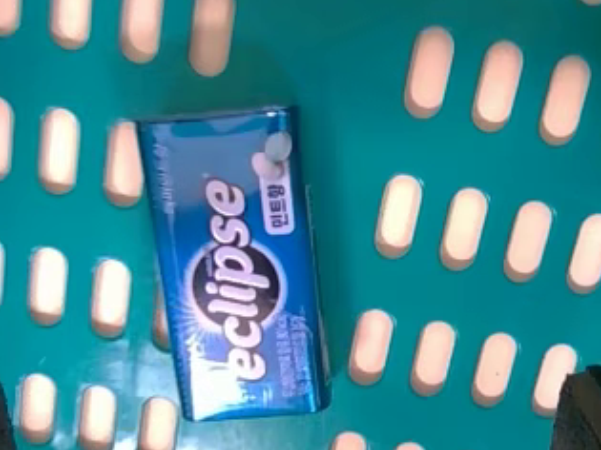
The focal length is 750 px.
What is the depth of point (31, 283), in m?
0.206
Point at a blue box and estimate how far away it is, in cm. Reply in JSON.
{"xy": [227, 193], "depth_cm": 17.4}
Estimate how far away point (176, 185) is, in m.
0.174
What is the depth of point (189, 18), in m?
0.186
